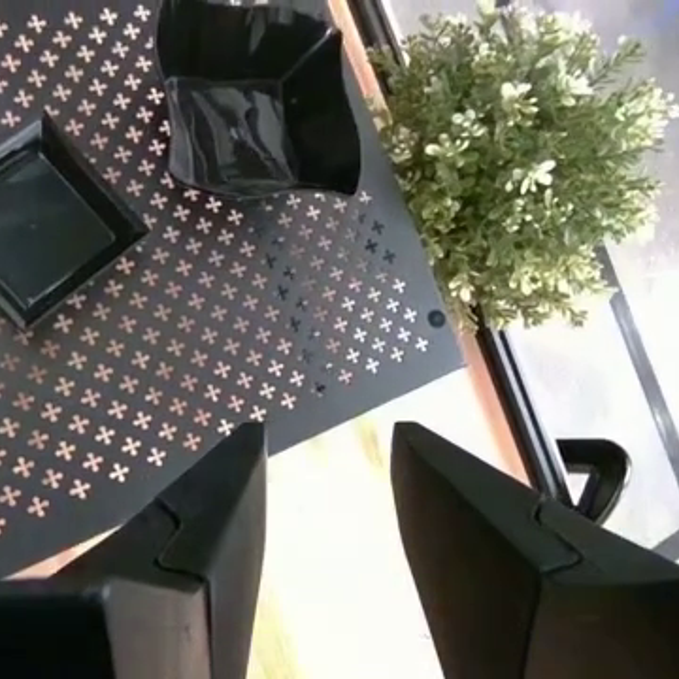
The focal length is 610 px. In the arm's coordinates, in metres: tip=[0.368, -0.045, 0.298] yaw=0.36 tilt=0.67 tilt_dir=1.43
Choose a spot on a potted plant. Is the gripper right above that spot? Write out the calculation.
Potted plant: pixel (521, 125)
Going straight down, the gripper lands at: (170, 462)
Offset right in the image ≈ 0.165 m
Offset up in the image ≈ 0.169 m
Image right, in the arm's axes = (cos(yaw), sin(yaw)) = (cos(0.36), sin(0.36)) = (0.936, 0.352)
Image up, in the arm's axes = (-sin(yaw), cos(yaw)) = (-0.352, 0.936)
Move = offset right × image right + offset up × image up = 0.165 × (0.936, 0.352) + 0.169 × (-0.352, 0.936) = (0.095, 0.216) m
Goal = tip + move = (0.368, -0.045) + (0.095, 0.216) = (0.463, 0.171) m
Length of the move = √(0.095² + 0.216²) = 0.236 m
Lined up (within 0.02 m)? 0.236 ≥ 0.02, so no
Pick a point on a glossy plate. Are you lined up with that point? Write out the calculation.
Glossy plate: pixel (264, 134)
Going straight down, the gripper lands at: (170, 462)
Offset right in the image ≈ 0.039 m
Offset up in the image ≈ 0.154 m
Image right, in the arm's axes = (cos(yaw), sin(yaw)) = (cos(0.36), sin(0.36)) = (0.936, 0.352)
Image up, in the arm's axes = (-sin(yaw), cos(yaw)) = (-0.352, 0.936)
Move = offset right × image right + offset up × image up = 0.039 × (0.936, 0.352) + 0.154 × (-0.352, 0.936) = (-0.018, 0.158) m
Goal = tip + move = (0.368, -0.045) + (-0.018, 0.158) = (0.350, 0.113) m
Length of the move = √((-0.018)² + 0.158²) = 0.159 m
Lined up (within 0.02 m)? 0.159 ≥ 0.02, so no
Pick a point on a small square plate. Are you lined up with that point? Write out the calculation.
Small square plate: pixel (27, 215)
Going straight down, the gripper lands at: (170, 462)
Offset right in the image ≈ -0.063 m
Offset up in the image ≈ 0.092 m
Image right, in the arm's axes = (cos(yaw), sin(yaw)) = (cos(0.36), sin(0.36)) = (0.936, 0.352)
Image up, in the arm's axes = (-sin(yaw), cos(yaw)) = (-0.352, 0.936)
Move = offset right × image right + offset up × image up = -0.063 × (0.936, 0.352) + 0.092 × (-0.352, 0.936) = (-0.091, 0.064) m
Goal = tip + move = (0.368, -0.045) + (-0.091, 0.064) = (0.277, 0.019) m
Length of the move = √((-0.091)² + 0.064²) = 0.111 m
Lined up (within 0.02 m)? 0.111 ≥ 0.02, so no
